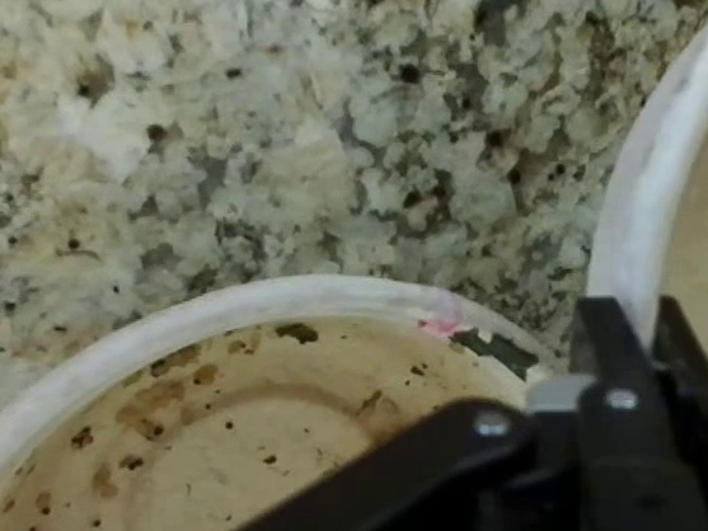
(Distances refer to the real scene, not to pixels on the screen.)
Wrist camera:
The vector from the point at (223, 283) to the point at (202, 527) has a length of 8.6 cm.
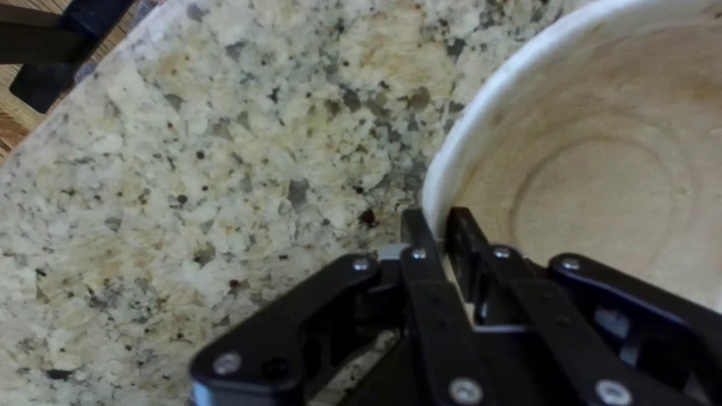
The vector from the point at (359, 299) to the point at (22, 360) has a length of 18.6 cm.
